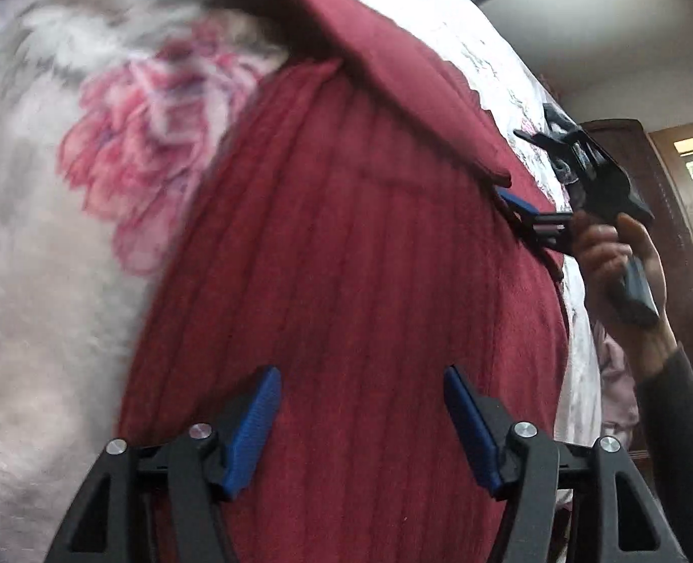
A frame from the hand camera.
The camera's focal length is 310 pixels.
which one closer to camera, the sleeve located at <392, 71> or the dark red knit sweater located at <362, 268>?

dark red knit sweater

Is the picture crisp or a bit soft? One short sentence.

It's a bit soft, with the fabric and the printed flower looking slightly blurred.

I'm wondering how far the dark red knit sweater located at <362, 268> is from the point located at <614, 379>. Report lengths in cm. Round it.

88

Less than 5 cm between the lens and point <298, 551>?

No

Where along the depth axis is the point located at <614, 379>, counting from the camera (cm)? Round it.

58

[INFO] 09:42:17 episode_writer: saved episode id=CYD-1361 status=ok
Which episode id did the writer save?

CYD-1361

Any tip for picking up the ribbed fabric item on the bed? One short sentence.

Pinch it gently at an edge and lift slowly so the knit doesn't snag or stretch.

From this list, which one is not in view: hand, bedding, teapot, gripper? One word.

Teapot

